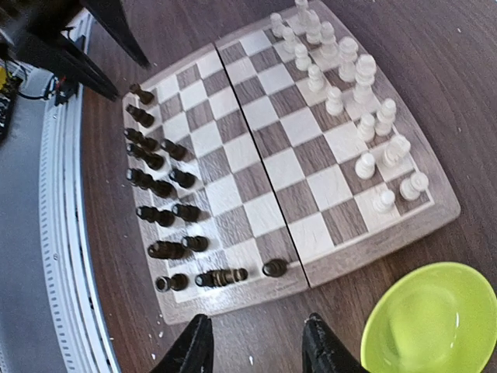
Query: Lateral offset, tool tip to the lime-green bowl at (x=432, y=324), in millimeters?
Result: 149 to the right
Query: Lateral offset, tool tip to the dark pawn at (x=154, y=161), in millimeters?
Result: 102 to the left
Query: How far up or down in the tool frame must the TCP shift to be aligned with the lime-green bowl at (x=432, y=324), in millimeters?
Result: 86 down
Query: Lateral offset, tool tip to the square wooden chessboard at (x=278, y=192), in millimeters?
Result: 20 to the right
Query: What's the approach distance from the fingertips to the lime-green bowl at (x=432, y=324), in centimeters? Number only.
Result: 4.1
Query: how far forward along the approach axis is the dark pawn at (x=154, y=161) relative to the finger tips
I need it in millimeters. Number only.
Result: 179
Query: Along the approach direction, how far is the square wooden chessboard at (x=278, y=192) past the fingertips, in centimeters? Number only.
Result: 13.7
